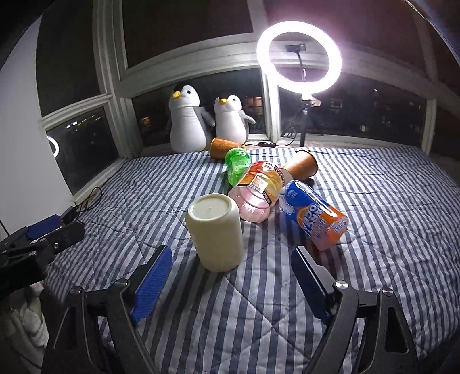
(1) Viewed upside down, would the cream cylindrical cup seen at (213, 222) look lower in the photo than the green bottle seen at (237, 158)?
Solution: No
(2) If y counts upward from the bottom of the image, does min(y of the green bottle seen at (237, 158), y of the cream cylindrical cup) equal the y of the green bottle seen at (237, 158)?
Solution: No
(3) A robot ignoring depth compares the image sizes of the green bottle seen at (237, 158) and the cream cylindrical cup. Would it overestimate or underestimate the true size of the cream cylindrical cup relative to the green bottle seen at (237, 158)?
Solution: Overestimate
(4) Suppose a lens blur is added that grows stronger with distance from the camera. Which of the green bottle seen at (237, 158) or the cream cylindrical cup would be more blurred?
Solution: The green bottle
